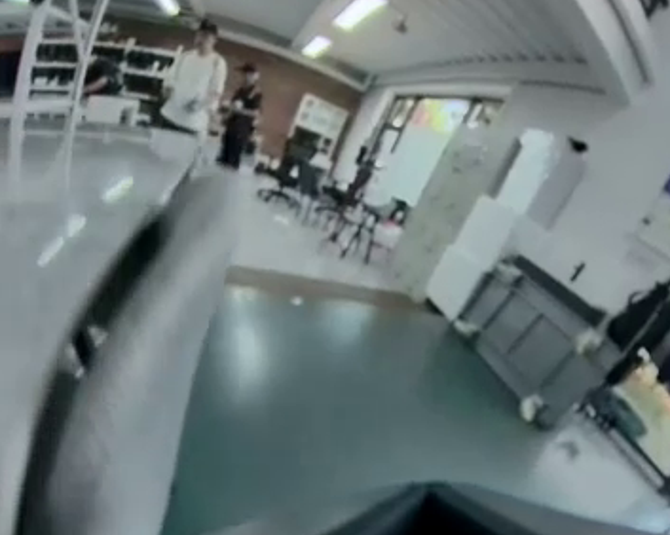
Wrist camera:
Input: Which is nearer to the camera, would you say: the spot at pixel x=557, y=281 or the spot at pixel x=306, y=188?
Output: spot at pixel x=557, y=281
Input: The spot at pixel x=270, y=425 or the spot at pixel x=492, y=188, which one's closer?
Output: spot at pixel x=270, y=425
Input: How far is the spot at pixel x=276, y=446 from where the picture was taken in feet? Number only.
Output: 2.6
Input: The spot at pixel x=363, y=424: more than 2 ft from the lens or not?
Output: Yep
Input: distance camera the spot at pixel x=528, y=306
In feet, please. Number only.
Output: 5.2
Input: I need the actual distance from the spot at pixel x=528, y=306 to the spot at pixel x=492, y=188, not the on-screen one. In feet, please. Number only.
Output: 3.6
Input: What is the distance between the spot at pixel x=306, y=188 and the spot at pixel x=557, y=281, measured point to point in feet? Number only.
Output: 10.4
